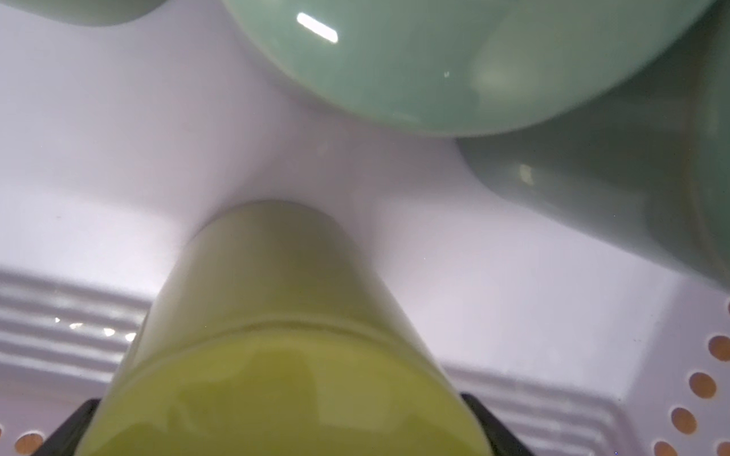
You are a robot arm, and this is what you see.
Compute the depth of the spot at pixel 467,231 in camera coordinates. Measure in m. No need to be exact.
0.16 m.

depth from camera for the spot at pixel 661,385
Measure in m. No need to be exact.
0.19 m.

What distance is the spot at pixel 589,348 from the camera at in m? No need to be exact.
0.19 m.

Going by depth from the camera, is the spot at pixel 605,148 the nearer one relative to the spot at pixel 603,294? Answer yes or no.
Yes.

How far is the spot at pixel 603,294 to the spot at pixel 589,348 in m? No need to be exact.
0.02 m.

Report the depth value at the spot at pixel 46,270. Measure in m. No need to be exact.
0.12 m.

From this vantage point, how far off is the spot at pixel 80,139 in m? No need to be exact.
0.11 m.

